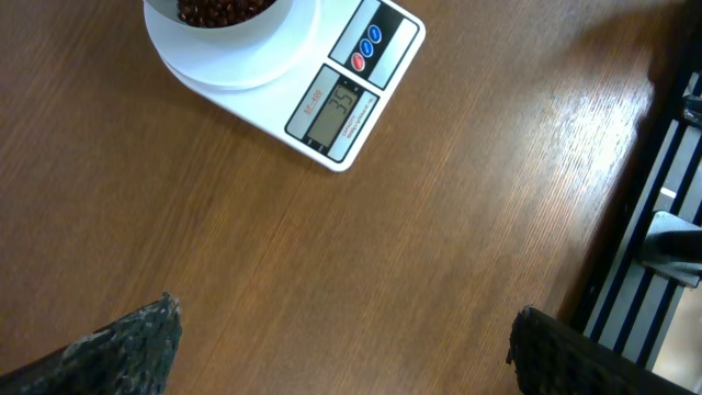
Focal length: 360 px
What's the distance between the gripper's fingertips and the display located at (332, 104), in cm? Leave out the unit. 23.3
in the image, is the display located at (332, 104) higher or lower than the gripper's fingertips higher
